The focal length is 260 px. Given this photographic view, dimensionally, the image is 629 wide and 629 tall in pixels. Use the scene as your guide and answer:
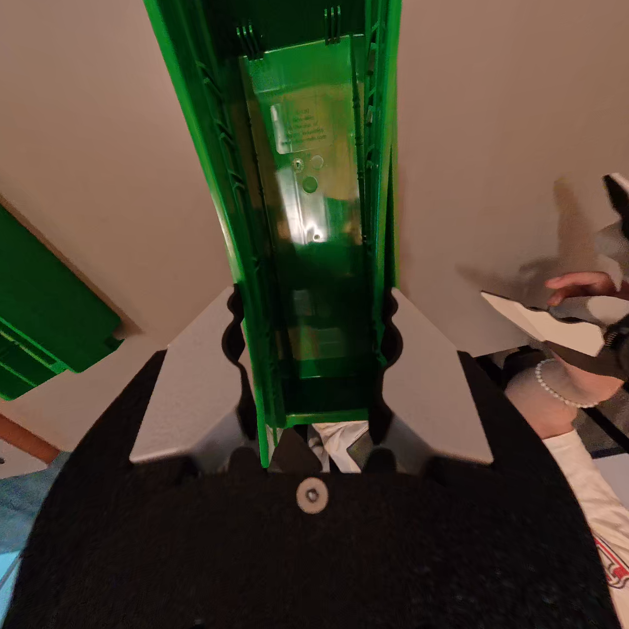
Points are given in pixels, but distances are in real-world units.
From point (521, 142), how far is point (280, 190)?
0.257 metres

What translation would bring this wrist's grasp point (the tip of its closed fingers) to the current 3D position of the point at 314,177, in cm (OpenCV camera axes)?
(0.0, -7.7, 2.3)

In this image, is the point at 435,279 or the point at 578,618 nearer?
the point at 578,618

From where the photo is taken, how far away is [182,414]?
69 millimetres

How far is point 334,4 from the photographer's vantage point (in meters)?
0.136

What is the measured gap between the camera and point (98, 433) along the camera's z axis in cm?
6.4

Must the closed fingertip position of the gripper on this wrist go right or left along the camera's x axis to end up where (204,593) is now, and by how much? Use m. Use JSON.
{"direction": "left", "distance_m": 0.016}

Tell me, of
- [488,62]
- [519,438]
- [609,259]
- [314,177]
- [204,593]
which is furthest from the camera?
[609,259]

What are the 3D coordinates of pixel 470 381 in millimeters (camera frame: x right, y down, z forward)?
(47, 20, 79)

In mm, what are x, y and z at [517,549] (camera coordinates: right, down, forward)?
(34, 40, 44)

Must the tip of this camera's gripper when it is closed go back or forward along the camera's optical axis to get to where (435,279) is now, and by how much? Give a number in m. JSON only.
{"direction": "forward", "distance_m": 0.192}

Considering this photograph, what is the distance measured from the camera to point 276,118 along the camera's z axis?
0.168 metres

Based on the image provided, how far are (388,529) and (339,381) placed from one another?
0.173 m

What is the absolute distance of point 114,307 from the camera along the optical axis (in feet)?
1.150

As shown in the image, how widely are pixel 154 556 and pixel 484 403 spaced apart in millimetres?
80

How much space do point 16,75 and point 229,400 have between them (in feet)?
1.152

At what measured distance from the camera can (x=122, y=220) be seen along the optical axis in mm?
290

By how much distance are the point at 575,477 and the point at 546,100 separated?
1.771ft

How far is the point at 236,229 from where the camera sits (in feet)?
0.436

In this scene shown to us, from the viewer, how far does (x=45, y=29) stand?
0.207m

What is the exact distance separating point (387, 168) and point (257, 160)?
0.321 feet

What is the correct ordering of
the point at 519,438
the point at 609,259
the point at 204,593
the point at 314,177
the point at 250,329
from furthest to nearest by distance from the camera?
the point at 609,259 → the point at 314,177 → the point at 250,329 → the point at 519,438 → the point at 204,593

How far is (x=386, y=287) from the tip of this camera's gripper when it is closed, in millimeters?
42

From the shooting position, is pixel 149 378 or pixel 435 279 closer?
pixel 149 378

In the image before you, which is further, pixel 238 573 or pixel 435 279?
pixel 435 279

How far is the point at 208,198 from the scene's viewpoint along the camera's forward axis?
280 mm

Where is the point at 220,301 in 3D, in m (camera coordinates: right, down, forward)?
(-0.041, -0.006, 0.115)
